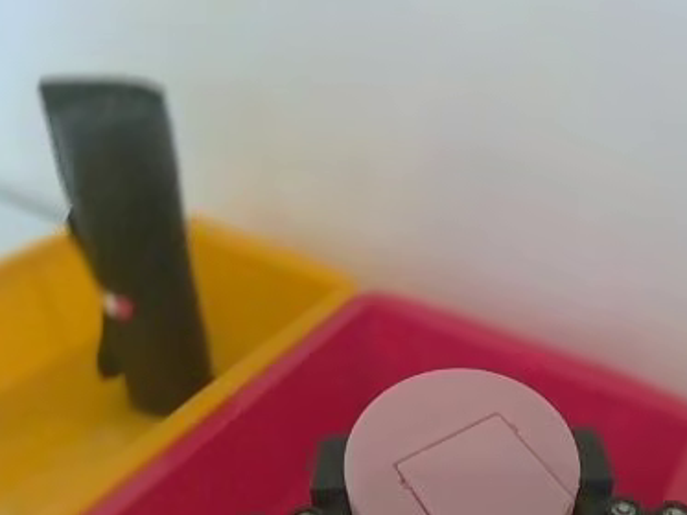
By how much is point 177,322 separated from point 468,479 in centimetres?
22.9

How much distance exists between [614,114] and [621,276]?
74 millimetres

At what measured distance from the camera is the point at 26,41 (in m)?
0.499

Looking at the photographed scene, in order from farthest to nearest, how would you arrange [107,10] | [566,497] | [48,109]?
[107,10], [48,109], [566,497]

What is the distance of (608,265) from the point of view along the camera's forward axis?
1.035 feet

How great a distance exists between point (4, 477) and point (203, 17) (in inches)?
9.73

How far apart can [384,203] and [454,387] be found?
22.6cm

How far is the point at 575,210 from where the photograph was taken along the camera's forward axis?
1.032 feet

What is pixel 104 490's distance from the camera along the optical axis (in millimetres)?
252

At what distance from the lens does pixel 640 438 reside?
10.94 inches

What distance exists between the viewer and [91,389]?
15.48 inches

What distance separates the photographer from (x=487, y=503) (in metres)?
0.141

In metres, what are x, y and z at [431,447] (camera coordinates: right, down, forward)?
(0.019, 0.041, 0.151)

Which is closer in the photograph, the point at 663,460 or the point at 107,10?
the point at 663,460

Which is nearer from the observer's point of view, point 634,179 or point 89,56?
point 634,179

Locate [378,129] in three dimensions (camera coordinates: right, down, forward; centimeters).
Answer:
(1.8, -6.2, 36.1)

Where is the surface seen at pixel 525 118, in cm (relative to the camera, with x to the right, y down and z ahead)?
(7.8, -6.0, 31.0)

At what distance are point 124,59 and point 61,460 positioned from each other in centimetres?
23.2

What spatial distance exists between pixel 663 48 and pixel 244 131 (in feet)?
0.760

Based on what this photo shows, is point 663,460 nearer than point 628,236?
Yes

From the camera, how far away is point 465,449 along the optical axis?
0.150m

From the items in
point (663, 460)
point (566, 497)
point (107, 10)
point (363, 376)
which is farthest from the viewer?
point (107, 10)

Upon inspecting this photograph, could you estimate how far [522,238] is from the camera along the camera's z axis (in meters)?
0.338
